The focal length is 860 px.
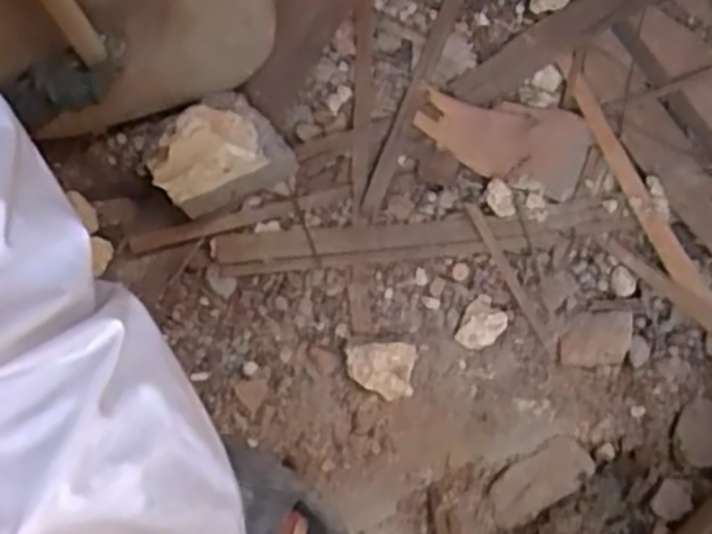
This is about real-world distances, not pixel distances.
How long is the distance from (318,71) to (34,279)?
15.33 inches

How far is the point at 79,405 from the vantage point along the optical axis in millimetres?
328

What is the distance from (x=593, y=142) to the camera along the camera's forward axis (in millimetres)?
636

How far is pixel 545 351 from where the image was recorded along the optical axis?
2.005 ft

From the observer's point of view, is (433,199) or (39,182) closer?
(39,182)

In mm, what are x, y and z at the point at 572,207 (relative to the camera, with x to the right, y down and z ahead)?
(162, -44, 629)

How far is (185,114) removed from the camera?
612mm

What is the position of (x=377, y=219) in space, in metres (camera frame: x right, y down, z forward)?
(0.017, -0.036, 0.638)

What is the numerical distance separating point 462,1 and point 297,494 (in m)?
0.393

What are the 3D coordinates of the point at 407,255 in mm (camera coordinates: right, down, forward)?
(38, -8, 626)

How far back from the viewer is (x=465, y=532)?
57.8 centimetres

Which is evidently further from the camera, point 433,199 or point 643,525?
point 433,199

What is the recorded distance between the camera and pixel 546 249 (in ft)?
2.067

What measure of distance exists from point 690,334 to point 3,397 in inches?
17.65

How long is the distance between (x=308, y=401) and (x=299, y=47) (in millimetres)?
272

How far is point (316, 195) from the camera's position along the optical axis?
646mm

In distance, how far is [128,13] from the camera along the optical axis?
55.5 centimetres

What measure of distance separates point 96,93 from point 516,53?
1.029 feet

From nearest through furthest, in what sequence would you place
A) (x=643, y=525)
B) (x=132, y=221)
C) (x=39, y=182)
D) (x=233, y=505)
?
1. (x=39, y=182)
2. (x=233, y=505)
3. (x=643, y=525)
4. (x=132, y=221)

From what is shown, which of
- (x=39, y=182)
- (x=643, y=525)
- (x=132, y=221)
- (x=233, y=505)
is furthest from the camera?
(x=132, y=221)

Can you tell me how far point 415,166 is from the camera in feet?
2.127

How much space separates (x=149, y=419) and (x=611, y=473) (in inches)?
13.41
